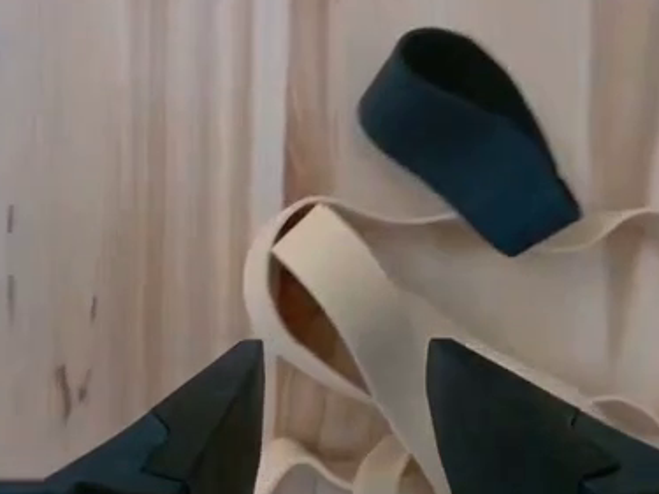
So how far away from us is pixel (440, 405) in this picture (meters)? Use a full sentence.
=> The range from the camera to pixel (440, 405) is 0.098 meters.
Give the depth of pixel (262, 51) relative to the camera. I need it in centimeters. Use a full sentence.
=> From where the picture was taken, pixel (262, 51) is about 14.7 centimeters away.
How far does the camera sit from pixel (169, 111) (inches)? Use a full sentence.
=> The camera sees pixel (169, 111) at a depth of 5.5 inches.
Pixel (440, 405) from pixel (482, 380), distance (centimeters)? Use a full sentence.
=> The straight-line distance between pixel (440, 405) and pixel (482, 380) is 1.5 centimeters.
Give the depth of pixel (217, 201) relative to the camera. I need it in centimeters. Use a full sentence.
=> The depth of pixel (217, 201) is 14.2 centimeters.
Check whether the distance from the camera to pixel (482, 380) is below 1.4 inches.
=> No.
